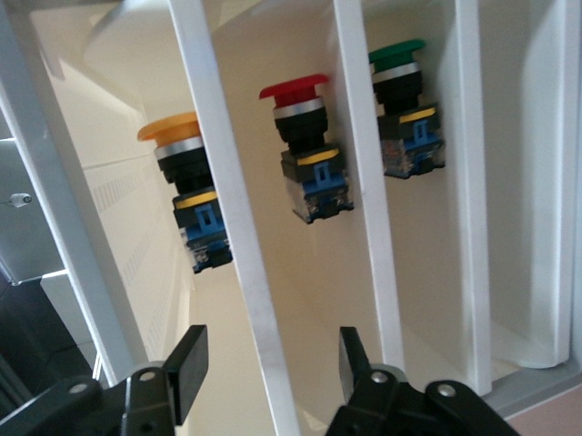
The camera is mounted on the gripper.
Q: Say the depth of the spot at pixel column 441, row 319. Roughly is fine. Tell me briefly.
A: Close to 259 mm.
Q: Say which is more distant from the camera: the spot at pixel column 17, row 49 or the spot at pixel column 536, row 207. Tell me briefly.
A: It would be the spot at pixel column 536, row 207.
Q: For my depth test, please say which of the spot at pixel column 379, row 34 and the spot at pixel column 214, row 377 is the farther object. Tell me briefly.
A: The spot at pixel column 214, row 377 is further away.
Q: Find the depth of the spot at pixel column 476, row 211. Roughly is fine. Tell me briefly.
A: Depth: 202 mm.
Q: Tell me the distance from the camera to the spot at pixel column 55, row 172. Roughly is fine. Tell me briefly.
A: 134 mm or so.
Q: Can you measure the spot at pixel column 476, row 211 to the spot at pixel column 17, row 49? Roughly is fine. Tell me briefly.
A: About 225 mm apart.
Q: Report the point-to-point distance between the spot at pixel column 55, row 172 and the spot at pixel column 441, row 319. Roughly is fine. Tell me briefly.
A: Roughly 253 mm.
